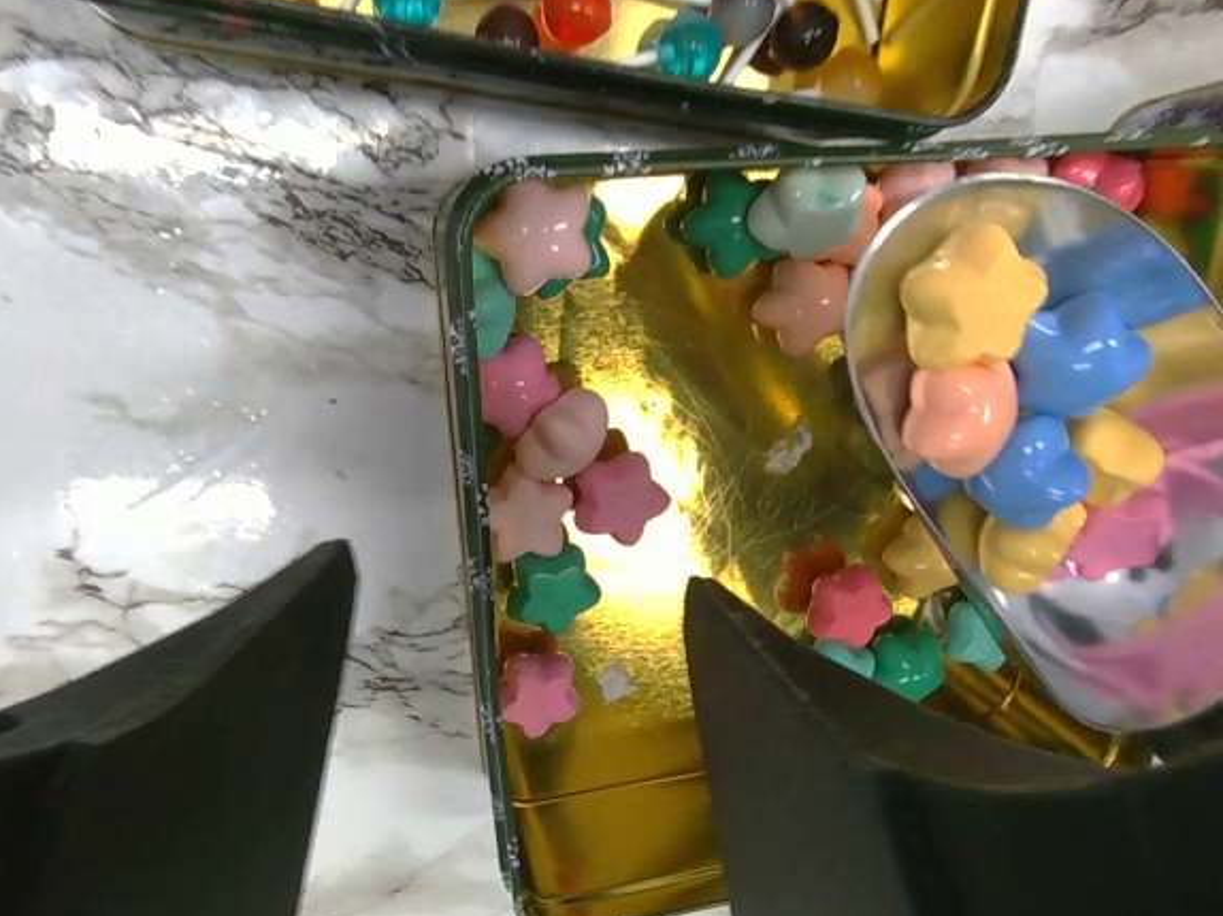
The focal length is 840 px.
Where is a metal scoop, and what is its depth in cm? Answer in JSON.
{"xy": [1121, 644], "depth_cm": 16.2}
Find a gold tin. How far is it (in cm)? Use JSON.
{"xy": [599, 802], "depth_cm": 23.7}
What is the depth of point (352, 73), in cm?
17.6
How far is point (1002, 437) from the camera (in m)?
0.15
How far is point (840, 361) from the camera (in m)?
0.21
